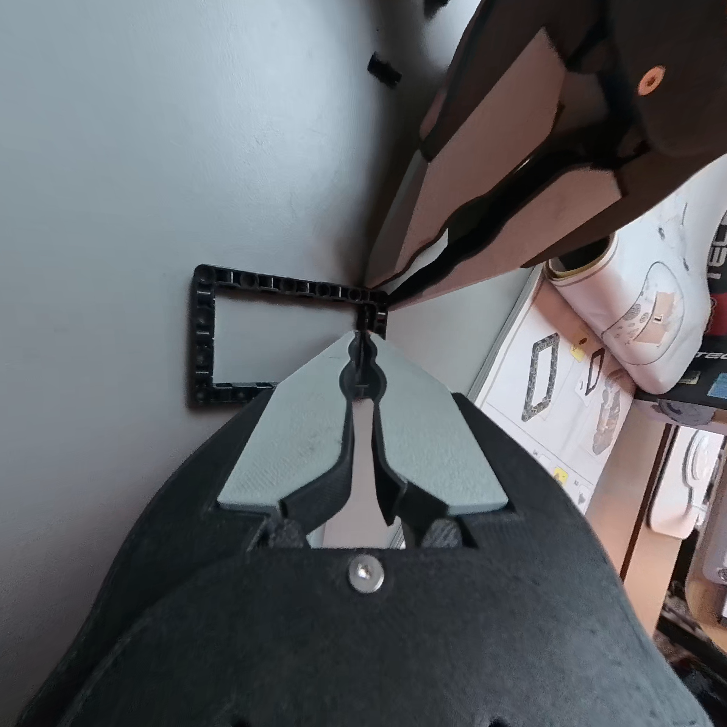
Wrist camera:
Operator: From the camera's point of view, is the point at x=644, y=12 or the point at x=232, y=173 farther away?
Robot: The point at x=232, y=173.
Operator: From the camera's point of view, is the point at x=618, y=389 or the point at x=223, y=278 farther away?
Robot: The point at x=618, y=389.
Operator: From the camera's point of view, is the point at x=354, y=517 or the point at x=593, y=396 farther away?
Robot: The point at x=593, y=396.
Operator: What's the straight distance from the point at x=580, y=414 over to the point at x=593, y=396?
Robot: Around 2.2 centimeters.
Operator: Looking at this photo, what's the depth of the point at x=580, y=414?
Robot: Around 25.9 centimeters.
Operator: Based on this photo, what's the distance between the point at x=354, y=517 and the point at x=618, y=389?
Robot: Around 27.0 centimeters.
